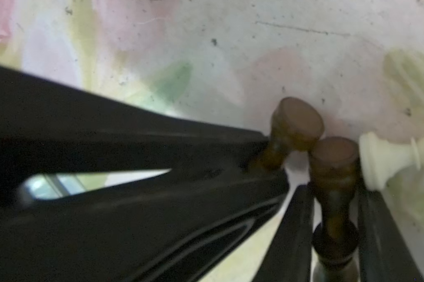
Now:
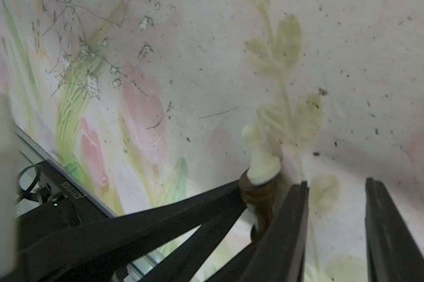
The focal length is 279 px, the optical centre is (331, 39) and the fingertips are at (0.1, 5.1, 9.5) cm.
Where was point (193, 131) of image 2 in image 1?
[231, 34]
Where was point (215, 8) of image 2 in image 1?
out of view
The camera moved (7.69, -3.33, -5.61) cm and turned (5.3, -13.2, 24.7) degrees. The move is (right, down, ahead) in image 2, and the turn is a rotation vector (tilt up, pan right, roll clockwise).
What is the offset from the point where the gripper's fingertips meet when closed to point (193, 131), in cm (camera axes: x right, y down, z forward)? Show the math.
Match in image 1: (231, 34)
Lens distortion: small
Corrected for the turn = (231, 34) rotated by (-5.3, 13.2, -24.7) degrees = (309, 86)
Parallax in x = 309 − 193 = 116 px
Pixels from centre = 309 − 331 = -22 px
Depth = (focal length × move right − pixels from centre × move ahead) / parallax = (279 × 7.69 − (-22) × (-5.61)) / 116 = (2145.51 − 123.42) / 116 = 2022.09 / 116 = 17.4 cm
Right of the camera ≈ -8.7 cm
Down from the camera ≈ 5.4 cm
Offset = (right, down, depth) − fingertips = (-8.7, 5.4, 17.4) − (0.1, 5.1, 9.5) = (-8.8, 0.3, 7.9) cm
Is that point where the fingertips would close? no
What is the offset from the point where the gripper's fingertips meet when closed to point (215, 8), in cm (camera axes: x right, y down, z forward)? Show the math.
Match in image 1: out of view, so can't triangulate
Depth ≈ 14.0 cm
Right of the camera = (x − centre x) × depth / focal length = (215 − 331) × 14.0 / 279 = -5.8 cm
Down from the camera = (y − centre y) × depth / focal length = (8 − 39) × 14.0 / 279 = -1.6 cm
Offset = (right, down, depth) − fingertips = (-5.8, -1.6, 14.0) − (0.1, 5.1, 9.5) = (-5.9, -6.7, 4.5) cm
Is that point where the fingertips would close? no
